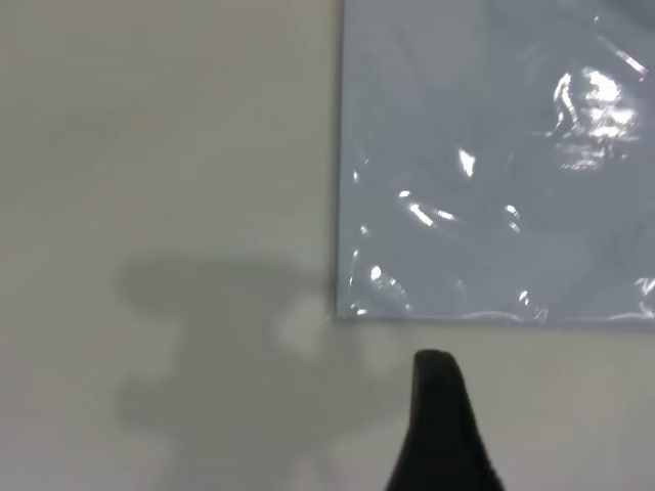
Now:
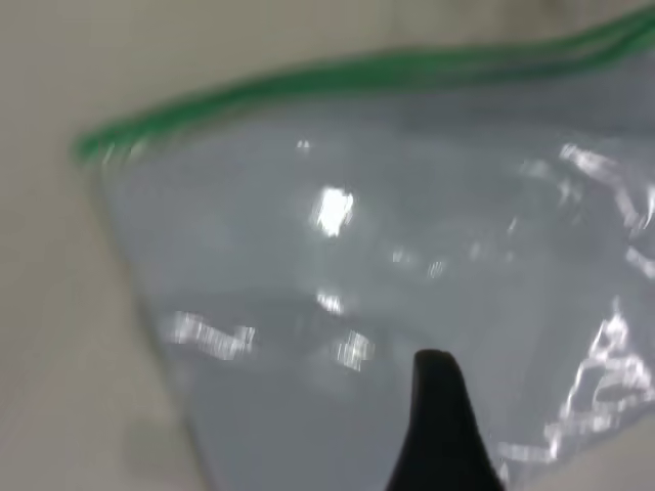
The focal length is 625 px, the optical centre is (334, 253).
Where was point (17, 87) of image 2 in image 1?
out of view
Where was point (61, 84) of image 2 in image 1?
out of view
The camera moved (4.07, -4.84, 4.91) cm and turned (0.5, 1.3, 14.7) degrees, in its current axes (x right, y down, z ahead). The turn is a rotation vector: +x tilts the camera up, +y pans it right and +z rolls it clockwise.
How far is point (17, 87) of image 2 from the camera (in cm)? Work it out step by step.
In image 1: out of view, so can't triangulate
Depth by eye ≈ 30.9 cm
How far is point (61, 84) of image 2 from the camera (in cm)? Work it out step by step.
In image 1: out of view, so can't triangulate
Depth by eye ≈ 31.2 cm
